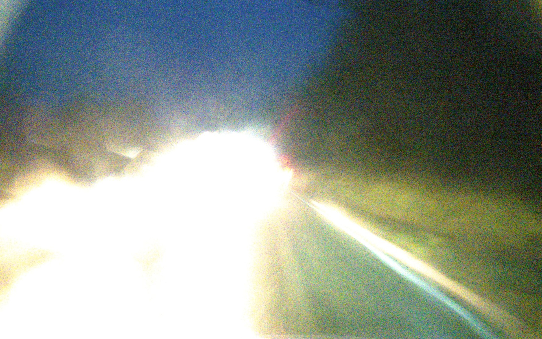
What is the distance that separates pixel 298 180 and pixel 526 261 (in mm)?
20380

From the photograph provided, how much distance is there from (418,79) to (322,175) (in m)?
15.4

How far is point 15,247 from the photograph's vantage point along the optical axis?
367 inches

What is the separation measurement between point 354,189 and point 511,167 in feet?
32.3

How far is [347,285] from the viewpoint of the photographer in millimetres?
6162

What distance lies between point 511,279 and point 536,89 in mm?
10114

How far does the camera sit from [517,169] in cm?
1098

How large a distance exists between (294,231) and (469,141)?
9075mm

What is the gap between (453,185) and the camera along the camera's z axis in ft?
40.4

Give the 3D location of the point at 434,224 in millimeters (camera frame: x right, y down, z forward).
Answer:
(3661, 1270, 10510)

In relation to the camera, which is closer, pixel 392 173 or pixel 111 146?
pixel 111 146

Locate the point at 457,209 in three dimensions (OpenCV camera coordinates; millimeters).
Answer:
(4213, 952, 10565)

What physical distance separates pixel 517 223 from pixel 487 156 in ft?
20.9

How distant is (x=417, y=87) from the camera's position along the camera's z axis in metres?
22.6

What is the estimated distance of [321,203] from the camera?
18428mm

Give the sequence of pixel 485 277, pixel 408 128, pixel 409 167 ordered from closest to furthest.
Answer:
pixel 485 277 < pixel 409 167 < pixel 408 128

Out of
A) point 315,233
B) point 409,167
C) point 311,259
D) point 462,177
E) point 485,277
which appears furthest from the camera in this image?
point 409,167

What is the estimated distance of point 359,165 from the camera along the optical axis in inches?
1157

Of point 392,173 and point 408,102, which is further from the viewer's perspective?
point 408,102

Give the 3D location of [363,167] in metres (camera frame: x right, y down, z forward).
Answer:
(5.21, 0.01, 27.10)

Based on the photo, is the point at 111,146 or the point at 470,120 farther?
the point at 470,120

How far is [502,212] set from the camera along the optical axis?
8.65 m

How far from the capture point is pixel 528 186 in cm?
923
